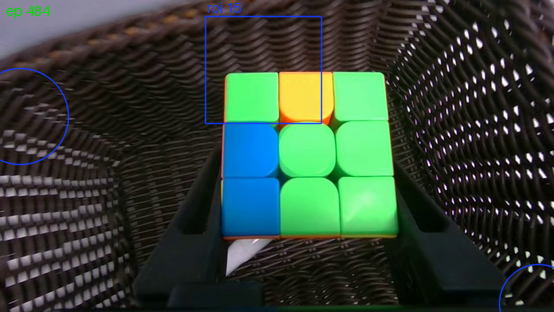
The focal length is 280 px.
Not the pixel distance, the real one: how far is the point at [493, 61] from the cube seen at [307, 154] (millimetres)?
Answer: 120
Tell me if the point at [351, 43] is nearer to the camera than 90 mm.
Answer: No
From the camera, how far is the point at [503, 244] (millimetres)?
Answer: 157
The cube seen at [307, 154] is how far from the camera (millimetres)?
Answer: 99
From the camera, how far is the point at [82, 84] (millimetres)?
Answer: 158
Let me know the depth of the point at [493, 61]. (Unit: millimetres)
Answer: 143
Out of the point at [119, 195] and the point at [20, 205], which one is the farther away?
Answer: point at [119, 195]
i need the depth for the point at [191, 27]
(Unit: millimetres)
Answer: 138
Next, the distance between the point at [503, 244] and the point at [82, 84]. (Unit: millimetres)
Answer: 256
